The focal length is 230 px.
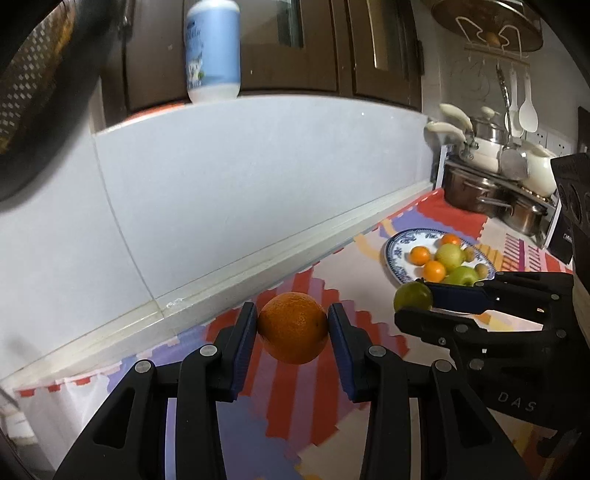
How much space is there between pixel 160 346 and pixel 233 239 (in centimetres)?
16.1

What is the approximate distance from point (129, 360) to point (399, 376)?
0.937 feet

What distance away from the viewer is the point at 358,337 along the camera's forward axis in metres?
0.088

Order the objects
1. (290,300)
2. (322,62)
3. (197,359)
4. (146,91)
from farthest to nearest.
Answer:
(322,62), (146,91), (290,300), (197,359)

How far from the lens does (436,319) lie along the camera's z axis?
10.4 cm

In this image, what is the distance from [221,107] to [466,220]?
0.584 metres

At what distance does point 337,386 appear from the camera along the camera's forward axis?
0.629 ft

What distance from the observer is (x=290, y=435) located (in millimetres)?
152

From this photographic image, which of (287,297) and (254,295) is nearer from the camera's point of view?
(287,297)

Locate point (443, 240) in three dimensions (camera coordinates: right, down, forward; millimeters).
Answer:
(273, -19, 346)

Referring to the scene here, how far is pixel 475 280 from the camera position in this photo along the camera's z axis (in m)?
0.232

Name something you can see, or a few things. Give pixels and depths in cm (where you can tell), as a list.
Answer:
- green fruit (412, 296): 13.1 cm
- blue bottle (212, 48)

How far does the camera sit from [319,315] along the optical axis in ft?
0.375

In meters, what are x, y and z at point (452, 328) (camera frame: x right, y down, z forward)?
(0.085, 0.041, 0.093)

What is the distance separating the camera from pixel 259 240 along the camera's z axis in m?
0.283

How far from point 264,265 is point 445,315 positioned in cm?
22.5

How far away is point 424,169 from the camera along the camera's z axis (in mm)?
515

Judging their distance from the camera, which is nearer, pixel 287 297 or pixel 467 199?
pixel 287 297
